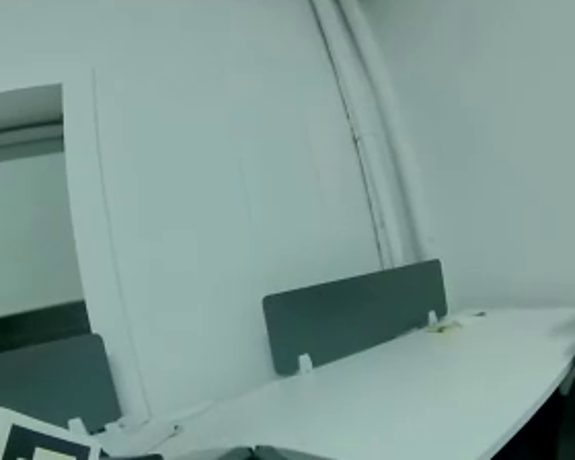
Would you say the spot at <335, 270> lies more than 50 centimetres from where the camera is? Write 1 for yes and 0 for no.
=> 1
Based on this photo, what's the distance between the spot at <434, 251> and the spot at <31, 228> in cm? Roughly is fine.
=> 153 centimetres.
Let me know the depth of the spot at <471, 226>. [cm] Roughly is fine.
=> 122 centimetres.
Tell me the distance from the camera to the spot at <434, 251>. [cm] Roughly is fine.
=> 130 centimetres.
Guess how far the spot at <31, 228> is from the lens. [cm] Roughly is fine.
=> 82 centimetres.
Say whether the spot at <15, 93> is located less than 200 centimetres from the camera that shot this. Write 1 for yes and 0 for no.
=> 1
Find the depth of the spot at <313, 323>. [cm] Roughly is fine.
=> 89 centimetres.
